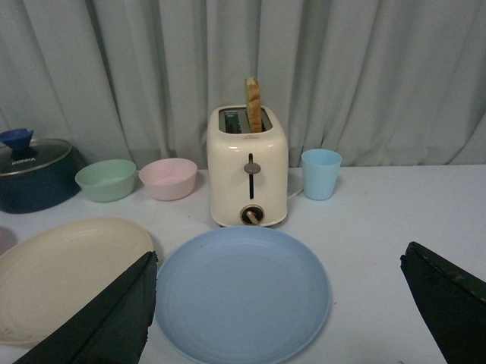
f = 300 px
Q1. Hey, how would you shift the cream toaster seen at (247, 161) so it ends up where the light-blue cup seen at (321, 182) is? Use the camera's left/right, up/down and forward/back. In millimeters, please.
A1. right by 147 / down by 31 / forward by 134

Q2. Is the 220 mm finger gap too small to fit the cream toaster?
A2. nope

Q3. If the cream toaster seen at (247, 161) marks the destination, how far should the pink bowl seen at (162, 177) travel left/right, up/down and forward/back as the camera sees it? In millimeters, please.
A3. right by 187 / up by 19 / back by 225

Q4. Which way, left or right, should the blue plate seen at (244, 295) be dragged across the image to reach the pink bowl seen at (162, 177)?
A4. left

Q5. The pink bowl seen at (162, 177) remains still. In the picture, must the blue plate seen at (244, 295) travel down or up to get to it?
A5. up

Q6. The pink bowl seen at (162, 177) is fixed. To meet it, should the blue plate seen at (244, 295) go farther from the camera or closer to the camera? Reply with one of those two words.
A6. farther

